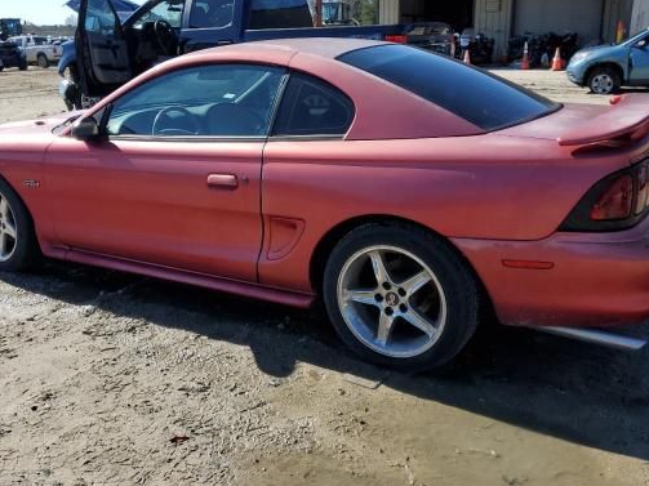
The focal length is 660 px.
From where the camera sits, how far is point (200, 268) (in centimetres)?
357

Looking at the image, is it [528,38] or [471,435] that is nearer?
[471,435]

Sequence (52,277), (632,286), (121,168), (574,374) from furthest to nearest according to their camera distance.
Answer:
1. (52,277)
2. (121,168)
3. (574,374)
4. (632,286)

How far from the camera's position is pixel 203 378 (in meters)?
3.11

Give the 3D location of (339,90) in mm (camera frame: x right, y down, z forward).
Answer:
(74, -730, 3145)

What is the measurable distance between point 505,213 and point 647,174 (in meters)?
0.63

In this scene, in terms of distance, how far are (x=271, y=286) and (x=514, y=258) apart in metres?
1.26

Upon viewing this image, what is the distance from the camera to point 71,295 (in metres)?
4.09

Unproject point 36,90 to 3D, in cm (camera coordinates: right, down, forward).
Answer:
(-891, -471, 2011)

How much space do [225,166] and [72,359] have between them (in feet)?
4.05

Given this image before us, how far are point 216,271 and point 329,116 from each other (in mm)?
1032

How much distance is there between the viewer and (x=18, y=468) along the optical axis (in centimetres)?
251

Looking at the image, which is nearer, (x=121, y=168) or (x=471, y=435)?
(x=471, y=435)

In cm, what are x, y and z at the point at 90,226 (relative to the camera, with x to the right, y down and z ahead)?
(-139, -10, 389)

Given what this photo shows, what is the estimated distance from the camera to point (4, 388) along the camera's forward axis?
3.06 meters

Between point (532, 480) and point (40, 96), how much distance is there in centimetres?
1877

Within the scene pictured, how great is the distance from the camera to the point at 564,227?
8.60ft

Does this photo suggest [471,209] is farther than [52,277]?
No

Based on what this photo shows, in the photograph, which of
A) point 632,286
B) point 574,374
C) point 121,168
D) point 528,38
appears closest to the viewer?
point 632,286

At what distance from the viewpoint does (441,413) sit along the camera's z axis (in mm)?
2808

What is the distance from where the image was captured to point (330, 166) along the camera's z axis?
3.03m

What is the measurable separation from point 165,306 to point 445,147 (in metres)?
1.98

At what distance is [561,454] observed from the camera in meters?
2.53
